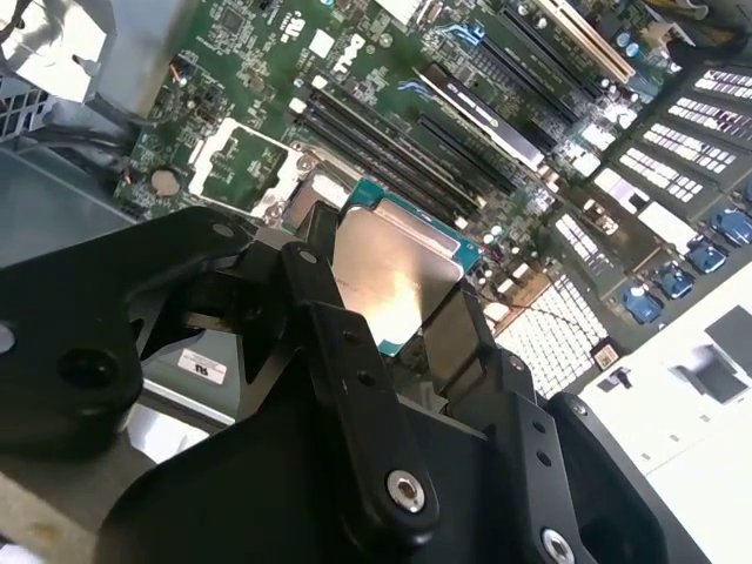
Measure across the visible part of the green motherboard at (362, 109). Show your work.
Real span ≈ 31.7 cm
Opposite edges: (158, 99), (612, 123)
Apparent span = sqrt((612 - 158)^2 + (123 - 99)^2) = 455 px
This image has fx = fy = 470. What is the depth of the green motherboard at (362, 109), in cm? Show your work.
Distance from the camera = focal length * real span / apparent span = 470 * 31.7 / 455 = 32.7 cm
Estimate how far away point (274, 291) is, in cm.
10.3
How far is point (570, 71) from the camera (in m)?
0.30
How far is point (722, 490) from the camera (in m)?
0.59
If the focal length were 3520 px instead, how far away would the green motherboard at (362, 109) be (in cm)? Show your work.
Distance from the camera = focal length * real span / apparent span = 3520 * 31.7 / 455 = 245.2 cm
